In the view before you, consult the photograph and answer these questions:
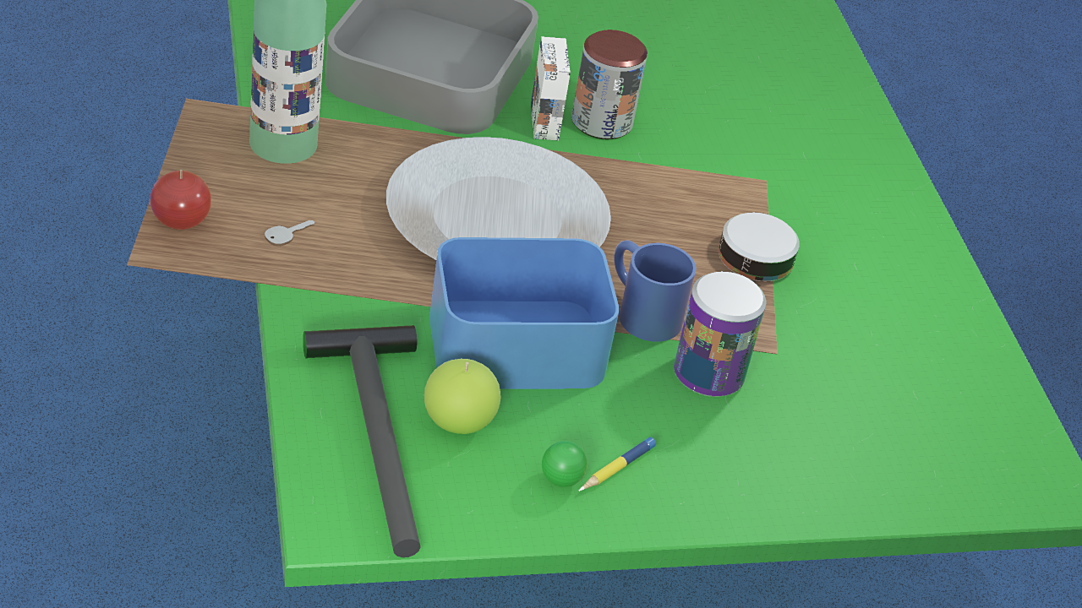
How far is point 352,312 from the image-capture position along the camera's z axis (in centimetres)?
188.9

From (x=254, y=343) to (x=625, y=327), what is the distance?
940 millimetres

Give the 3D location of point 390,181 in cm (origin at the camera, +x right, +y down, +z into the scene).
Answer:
(-16.5, -13.5, 202.9)

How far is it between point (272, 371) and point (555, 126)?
517 millimetres

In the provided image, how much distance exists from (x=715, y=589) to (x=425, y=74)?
0.796 m

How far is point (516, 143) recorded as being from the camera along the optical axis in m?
2.113

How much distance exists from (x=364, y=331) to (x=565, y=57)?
47.0 cm

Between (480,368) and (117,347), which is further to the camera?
(117,347)

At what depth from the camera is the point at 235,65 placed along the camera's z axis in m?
2.210

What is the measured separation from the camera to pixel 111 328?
269.7 centimetres

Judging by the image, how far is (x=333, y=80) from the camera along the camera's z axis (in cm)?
216.1

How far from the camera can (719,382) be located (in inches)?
72.76

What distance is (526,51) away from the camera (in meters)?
2.228

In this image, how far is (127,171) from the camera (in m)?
2.975

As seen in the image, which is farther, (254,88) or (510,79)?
(510,79)

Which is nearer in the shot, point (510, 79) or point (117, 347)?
point (510, 79)

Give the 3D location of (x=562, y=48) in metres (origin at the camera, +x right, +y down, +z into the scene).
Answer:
(0.025, -0.295, 2.134)

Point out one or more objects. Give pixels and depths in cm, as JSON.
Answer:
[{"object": "bin", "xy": [525, 295], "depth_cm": 192.8}, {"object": "mug", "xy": [654, 289], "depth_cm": 187.1}]
